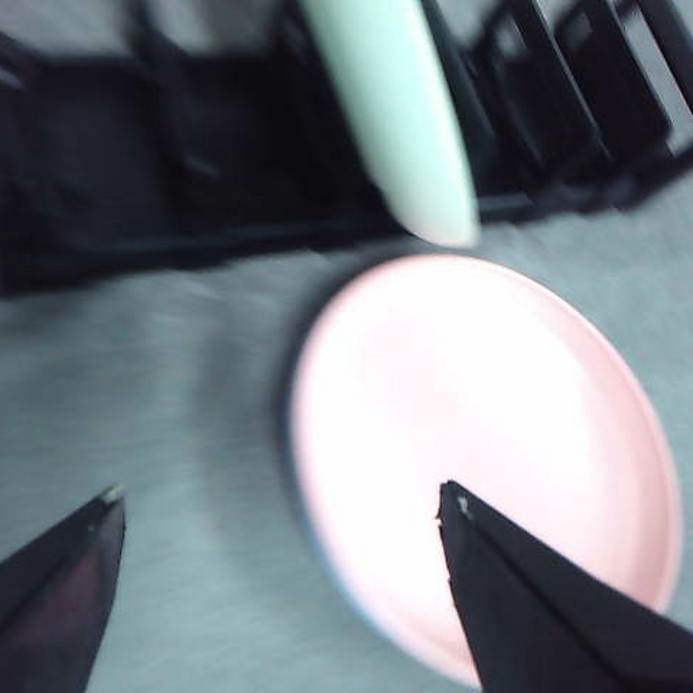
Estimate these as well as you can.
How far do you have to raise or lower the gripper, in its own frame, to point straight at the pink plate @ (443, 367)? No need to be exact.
6 centimeters down.
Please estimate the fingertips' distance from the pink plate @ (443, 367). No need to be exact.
About 24 centimeters.
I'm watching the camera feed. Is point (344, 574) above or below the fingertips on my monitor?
Below.
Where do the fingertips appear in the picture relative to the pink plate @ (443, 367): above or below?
Below.
